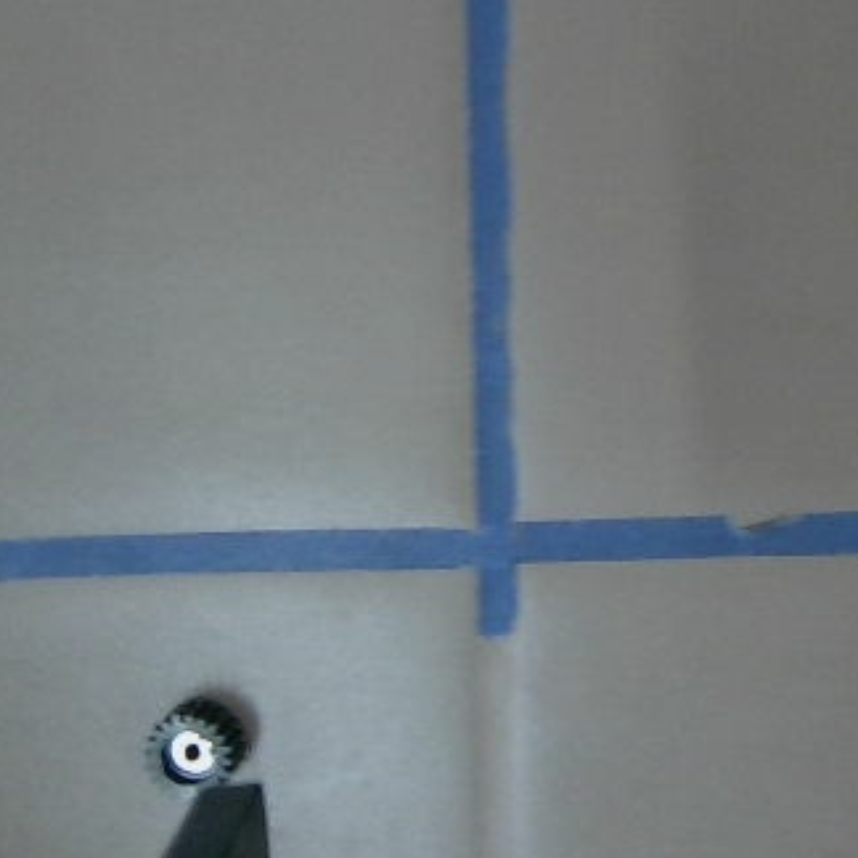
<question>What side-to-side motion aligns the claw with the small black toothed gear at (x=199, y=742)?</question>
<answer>9.7 cm to the left.</answer>
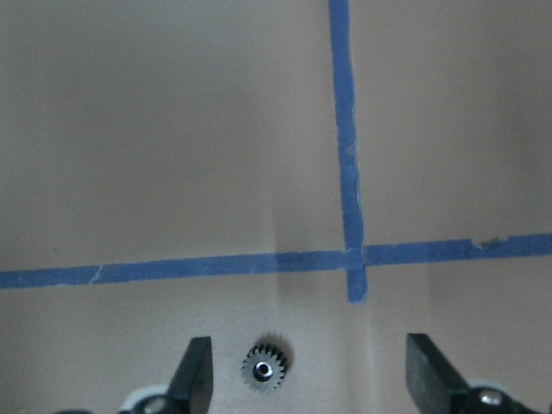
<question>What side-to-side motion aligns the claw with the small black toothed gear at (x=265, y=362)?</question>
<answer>1.9 cm to the left.</answer>
